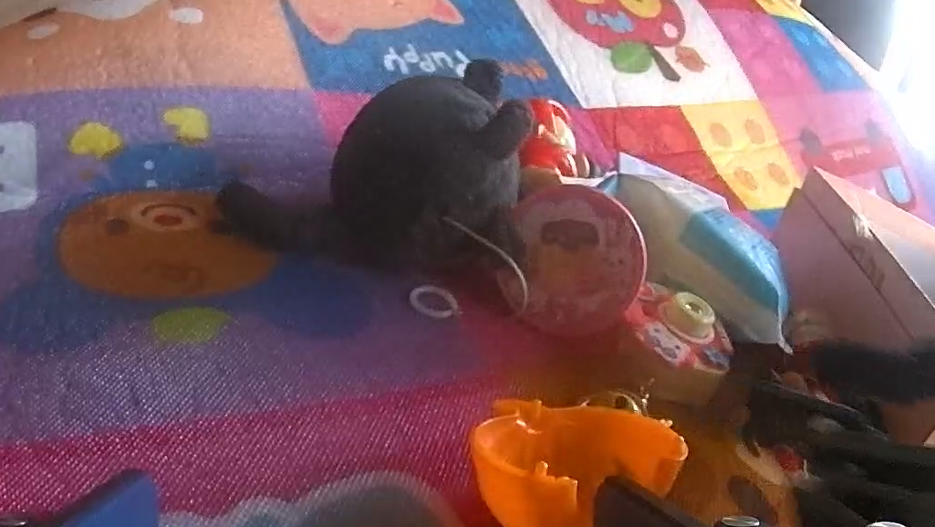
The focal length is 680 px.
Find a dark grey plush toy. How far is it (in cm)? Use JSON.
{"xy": [429, 154], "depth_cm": 23.3}
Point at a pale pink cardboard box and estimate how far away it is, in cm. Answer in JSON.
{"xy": [885, 278], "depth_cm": 24.5}
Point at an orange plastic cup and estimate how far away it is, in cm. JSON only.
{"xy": [541, 463], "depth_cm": 16.6}
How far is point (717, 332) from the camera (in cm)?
24.6
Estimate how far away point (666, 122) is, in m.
0.456
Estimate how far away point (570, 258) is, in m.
0.244
